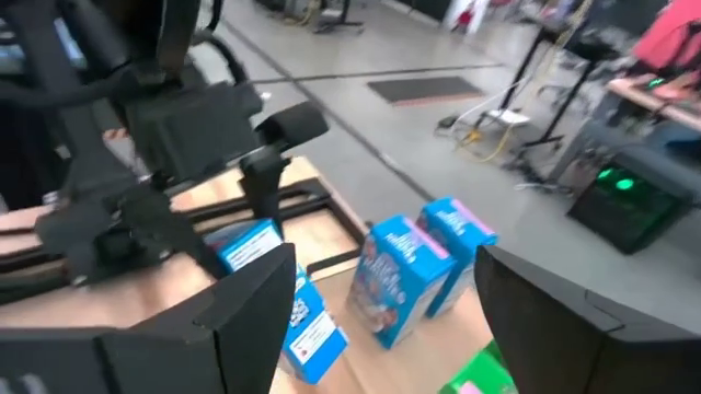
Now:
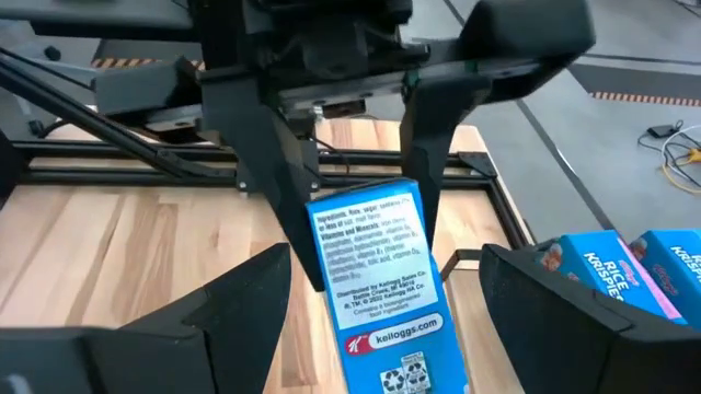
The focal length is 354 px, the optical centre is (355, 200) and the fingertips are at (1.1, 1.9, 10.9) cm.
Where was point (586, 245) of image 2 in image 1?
[386, 230]
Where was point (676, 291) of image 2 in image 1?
[446, 240]
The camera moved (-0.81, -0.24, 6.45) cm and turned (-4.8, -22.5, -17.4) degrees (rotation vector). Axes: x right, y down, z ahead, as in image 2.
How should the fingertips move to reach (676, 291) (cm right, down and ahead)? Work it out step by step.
Match in image 1: (446, 240)
Lens distortion: small
With the camera's turn undone = (446, 240) rotated by (4.8, 22.5, 17.4) degrees = (600, 269)
Parallax in x = 600 - 676 = -76 px
Pixels from centre = 600 - 355 = 245 px
Depth = (focal length * move right - pixels from centre * move ahead) / parallax = (354 * (-0.81) - 245 * 6.45) / (-76) = (-286.74 - 1580.25) / (-76) = -1866.99 / (-76) = 24.6 cm
Right of the camera ≈ 22.6 cm
Down from the camera ≈ 6.4 cm
From the fingertips = (right, down, depth) - fingertips = (22.6, 6.4, 24.6) - (1.1, 1.9, 10.9) = (21.5, 4.5, 13.7) cm
Between the fingers? no
